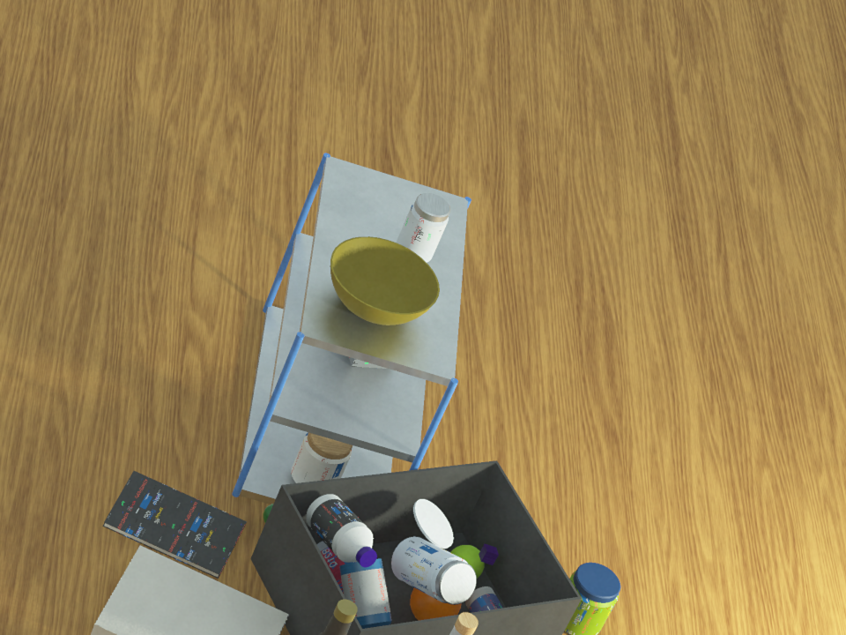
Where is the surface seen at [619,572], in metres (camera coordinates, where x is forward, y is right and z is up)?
(4.466, 0.330, -0.429)

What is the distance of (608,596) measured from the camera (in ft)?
13.976

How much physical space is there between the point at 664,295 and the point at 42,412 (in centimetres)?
136.0

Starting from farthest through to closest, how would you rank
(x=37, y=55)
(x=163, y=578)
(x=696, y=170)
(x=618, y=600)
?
(x=696, y=170), (x=37, y=55), (x=618, y=600), (x=163, y=578)

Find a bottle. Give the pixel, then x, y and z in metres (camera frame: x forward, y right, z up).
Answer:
(341,530), at (4.055, -0.125, -0.325)

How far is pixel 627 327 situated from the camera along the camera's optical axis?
16.355ft

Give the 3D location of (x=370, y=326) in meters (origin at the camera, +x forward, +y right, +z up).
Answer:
(4.153, -0.082, -0.014)

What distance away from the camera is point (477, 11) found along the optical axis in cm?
564.0

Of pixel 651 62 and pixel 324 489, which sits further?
pixel 651 62

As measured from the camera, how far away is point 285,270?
4.774 metres

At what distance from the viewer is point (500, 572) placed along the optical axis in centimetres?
431.4

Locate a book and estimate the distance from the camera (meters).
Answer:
(174,524), 4.190 meters

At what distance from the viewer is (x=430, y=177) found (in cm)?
513.4

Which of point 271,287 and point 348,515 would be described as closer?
point 348,515

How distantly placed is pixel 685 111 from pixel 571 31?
1.015ft

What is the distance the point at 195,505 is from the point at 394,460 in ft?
1.338

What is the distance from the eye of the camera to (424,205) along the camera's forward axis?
4254mm

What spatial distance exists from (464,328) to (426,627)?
943mm

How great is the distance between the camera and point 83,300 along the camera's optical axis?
4531 millimetres
